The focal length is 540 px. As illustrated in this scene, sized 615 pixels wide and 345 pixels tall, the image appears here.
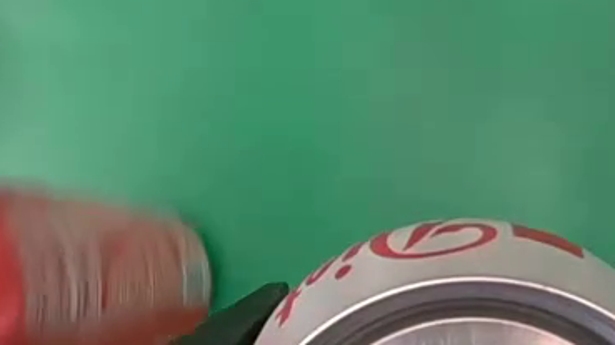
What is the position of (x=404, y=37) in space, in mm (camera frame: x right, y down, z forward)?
(40, -55, 223)

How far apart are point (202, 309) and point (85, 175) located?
80 millimetres

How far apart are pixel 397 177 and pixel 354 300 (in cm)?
13.7

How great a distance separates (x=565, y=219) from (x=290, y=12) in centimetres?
14.2

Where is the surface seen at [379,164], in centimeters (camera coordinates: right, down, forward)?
(2.9, -0.3, 21.7)

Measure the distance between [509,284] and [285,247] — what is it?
151 mm

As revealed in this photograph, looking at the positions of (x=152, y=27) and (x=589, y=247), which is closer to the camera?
(x=589, y=247)

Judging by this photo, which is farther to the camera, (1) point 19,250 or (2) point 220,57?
(2) point 220,57

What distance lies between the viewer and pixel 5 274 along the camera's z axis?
134 millimetres

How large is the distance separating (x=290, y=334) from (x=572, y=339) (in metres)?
0.042

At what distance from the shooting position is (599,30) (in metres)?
0.202

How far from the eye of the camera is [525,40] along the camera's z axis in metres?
0.209

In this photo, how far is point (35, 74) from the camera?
267 millimetres

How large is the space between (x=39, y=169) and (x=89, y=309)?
122mm

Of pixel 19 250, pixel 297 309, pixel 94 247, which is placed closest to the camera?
pixel 297 309

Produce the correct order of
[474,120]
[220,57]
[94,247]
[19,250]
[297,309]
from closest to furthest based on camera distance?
[297,309] < [19,250] < [94,247] < [474,120] < [220,57]

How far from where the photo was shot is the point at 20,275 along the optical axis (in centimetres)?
13.7

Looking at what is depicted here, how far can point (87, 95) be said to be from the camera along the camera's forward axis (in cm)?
25.8

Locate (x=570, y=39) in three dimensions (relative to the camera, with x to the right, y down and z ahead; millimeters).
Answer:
(104, -53, 204)

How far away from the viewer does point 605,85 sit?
197 millimetres

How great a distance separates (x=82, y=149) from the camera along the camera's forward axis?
0.254 meters

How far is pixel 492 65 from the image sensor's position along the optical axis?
0.211 m

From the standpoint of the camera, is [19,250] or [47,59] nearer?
[19,250]
